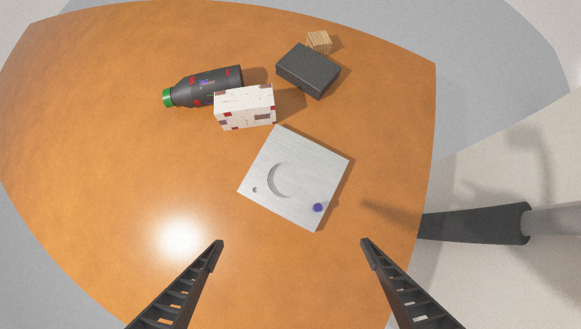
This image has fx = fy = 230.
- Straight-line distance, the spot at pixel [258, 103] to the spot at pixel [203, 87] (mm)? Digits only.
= 88
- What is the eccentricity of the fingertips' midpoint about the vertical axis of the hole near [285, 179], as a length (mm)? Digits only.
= 64
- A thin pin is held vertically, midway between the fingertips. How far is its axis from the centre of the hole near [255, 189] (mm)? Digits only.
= 65
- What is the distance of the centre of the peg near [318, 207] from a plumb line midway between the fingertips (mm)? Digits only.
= 45
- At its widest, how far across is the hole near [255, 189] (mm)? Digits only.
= 7
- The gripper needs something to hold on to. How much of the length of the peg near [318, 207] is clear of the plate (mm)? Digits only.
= 14
